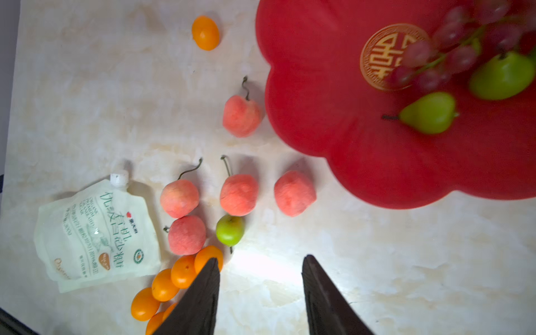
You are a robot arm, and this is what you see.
The orange at x=205, y=31 has a width of 0.03 metres.
The peach at x=294, y=192 has a width of 0.04 metres.
For the green pear at x=428, y=115 versus the red flower-shaped fruit bowl at x=326, y=42, the deeper object is the red flower-shaped fruit bowl.
Depth-wise, of the peach at x=294, y=192 and the orange at x=205, y=31, the nearer is the peach.
